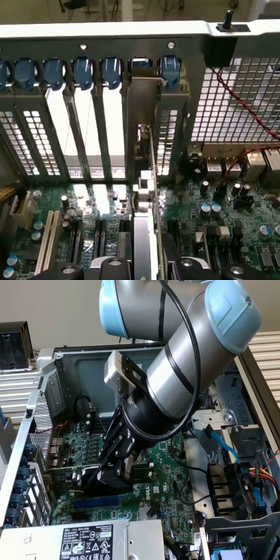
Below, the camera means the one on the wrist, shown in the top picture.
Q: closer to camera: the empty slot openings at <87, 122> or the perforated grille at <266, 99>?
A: The perforated grille is nearer.
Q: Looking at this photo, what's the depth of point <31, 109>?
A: Its depth is about 0.198 metres.
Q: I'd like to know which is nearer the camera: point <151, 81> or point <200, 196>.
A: Going with point <151, 81>.
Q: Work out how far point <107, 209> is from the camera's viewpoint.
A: It's roughly 0.252 metres from the lens.
